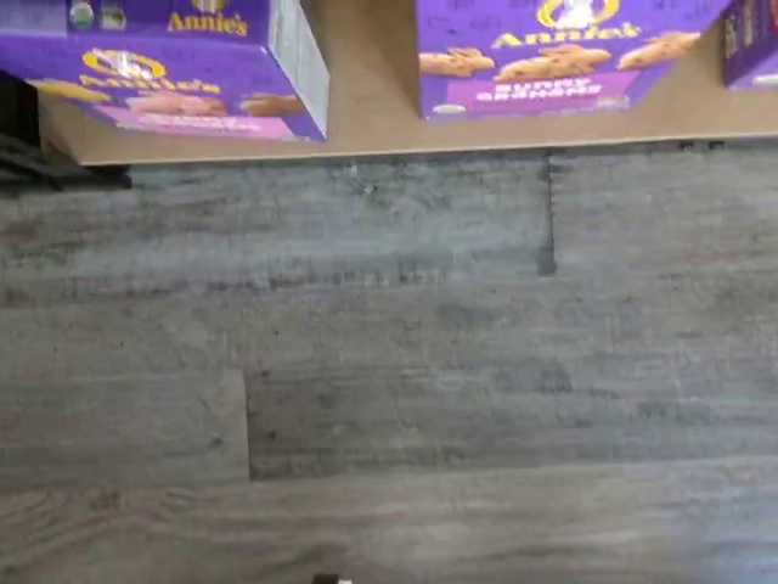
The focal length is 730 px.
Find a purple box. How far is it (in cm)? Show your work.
Location: (495, 57)
Edge pixels: (419, 59), (676, 59)
Apparent size = 676 − 419 = 257 px
True size ≈ 13.7 cm
Depth = focal length × true size / apparent size = 730 × 13.7 / 257 = 38.9 cm
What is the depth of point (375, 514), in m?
0.555
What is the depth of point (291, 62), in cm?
34.1
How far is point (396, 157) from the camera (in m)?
0.561
